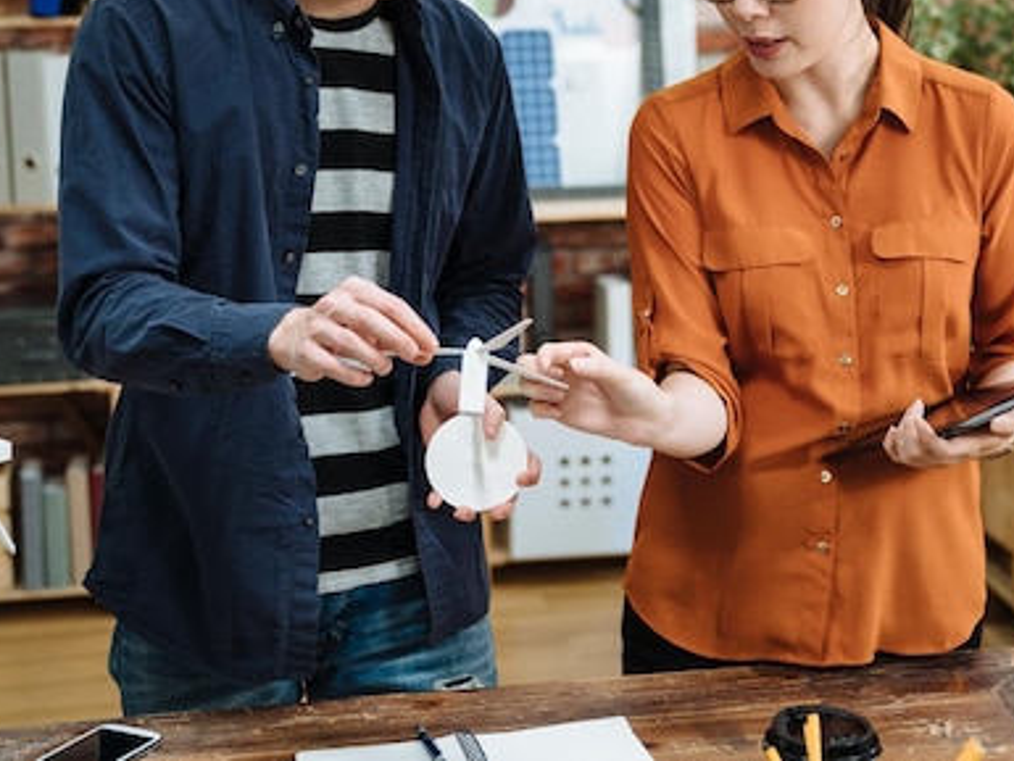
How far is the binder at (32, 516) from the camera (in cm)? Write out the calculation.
Opposite edges: (29, 457), (32, 590)
Real size ~ 31.4 cm
Size in pixels = sqrt((32 - 29)**2 + (590 - 457)**2) = 133 px
Focal length ~ 1760 px
Distance from the camera = focal length * real size / size in pixels = 1760 * 31.4 / 133 = 415.5 cm
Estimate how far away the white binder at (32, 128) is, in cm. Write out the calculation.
Opposite edges: (36, 50), (29, 205)
Real size ~ 35.6 cm
Size in pixels = sqrt((36 - 29)**2 + (205 - 50)**2) = 155 px
Distance from the camera = focal length * real size / size in pixels = 1760 * 35.6 / 155 = 404.2 cm
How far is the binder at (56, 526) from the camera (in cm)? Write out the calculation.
Opposite edges: (53, 476), (59, 589)
Real size ~ 26.7 cm
Size in pixels = sqrt((59 - 53)**2 + (589 - 476)**2) = 113 px
Distance from the camera = focal length * real size / size in pixels = 1760 * 26.7 / 113 = 415.9 cm
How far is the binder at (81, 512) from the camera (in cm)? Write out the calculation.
Opposite edges: (76, 455), (84, 579)
Real size ~ 29.5 cm
Size in pixels = sqrt((84 - 76)**2 + (579 - 455)**2) = 124 px
Distance from the camera = focal length * real size / size in pixels = 1760 * 29.5 / 124 = 418.7 cm
